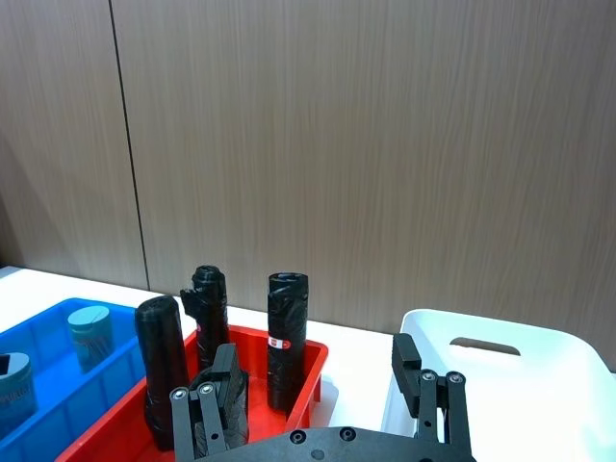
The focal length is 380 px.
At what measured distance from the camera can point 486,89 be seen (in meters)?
0.463

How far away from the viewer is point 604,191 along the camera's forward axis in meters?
0.457

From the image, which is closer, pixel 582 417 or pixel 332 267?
pixel 582 417

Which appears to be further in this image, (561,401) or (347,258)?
(347,258)

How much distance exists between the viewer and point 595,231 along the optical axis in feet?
1.561

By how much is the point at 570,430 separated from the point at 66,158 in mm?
855

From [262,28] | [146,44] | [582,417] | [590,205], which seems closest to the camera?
[582,417]

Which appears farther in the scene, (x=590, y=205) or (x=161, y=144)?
(x=161, y=144)

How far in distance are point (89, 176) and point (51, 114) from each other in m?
0.125

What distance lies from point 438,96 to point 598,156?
200mm

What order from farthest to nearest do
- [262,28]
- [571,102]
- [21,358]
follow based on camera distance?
1. [262,28]
2. [571,102]
3. [21,358]

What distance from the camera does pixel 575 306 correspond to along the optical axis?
515 millimetres

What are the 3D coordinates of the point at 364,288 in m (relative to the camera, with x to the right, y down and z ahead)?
(0.093, 0.091, 0.609)

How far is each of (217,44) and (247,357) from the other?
0.448m

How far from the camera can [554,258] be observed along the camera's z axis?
1.649ft

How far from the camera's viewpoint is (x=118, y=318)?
531mm

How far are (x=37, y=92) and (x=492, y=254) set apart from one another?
801mm

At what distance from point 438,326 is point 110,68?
0.634 meters

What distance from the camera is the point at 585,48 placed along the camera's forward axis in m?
0.418

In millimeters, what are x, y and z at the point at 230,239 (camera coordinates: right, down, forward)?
(-130, 13, 651)

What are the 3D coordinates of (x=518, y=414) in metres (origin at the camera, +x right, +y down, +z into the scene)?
(0.249, 0.215, 0.441)

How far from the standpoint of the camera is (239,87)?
0.565 m

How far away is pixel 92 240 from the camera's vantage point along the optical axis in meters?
0.740
